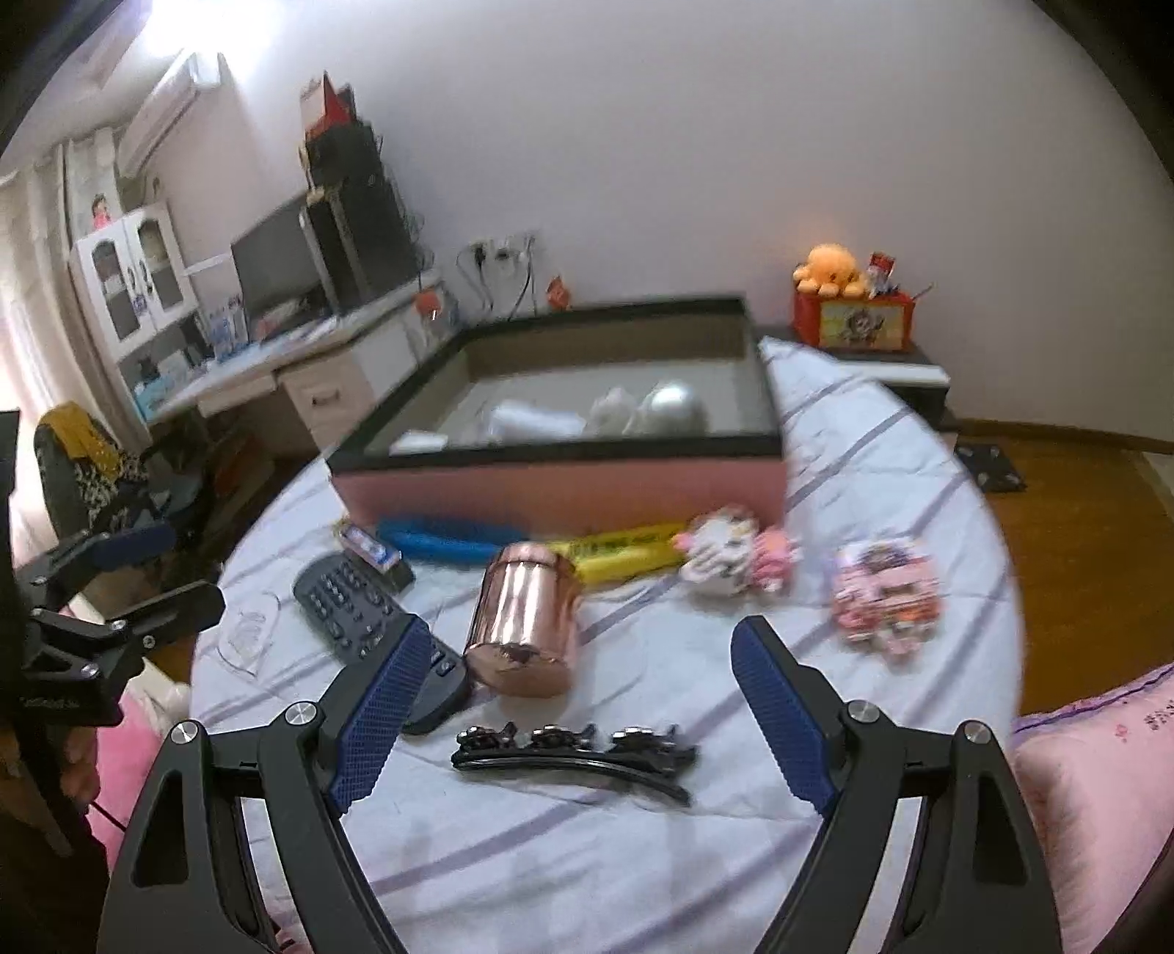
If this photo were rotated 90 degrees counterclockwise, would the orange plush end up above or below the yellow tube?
Above

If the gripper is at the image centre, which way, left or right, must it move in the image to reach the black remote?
Left

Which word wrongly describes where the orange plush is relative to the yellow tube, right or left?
Left

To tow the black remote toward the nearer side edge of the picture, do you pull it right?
No

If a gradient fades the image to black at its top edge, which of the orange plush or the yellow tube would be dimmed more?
The orange plush

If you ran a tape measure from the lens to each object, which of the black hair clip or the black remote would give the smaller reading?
The black hair clip

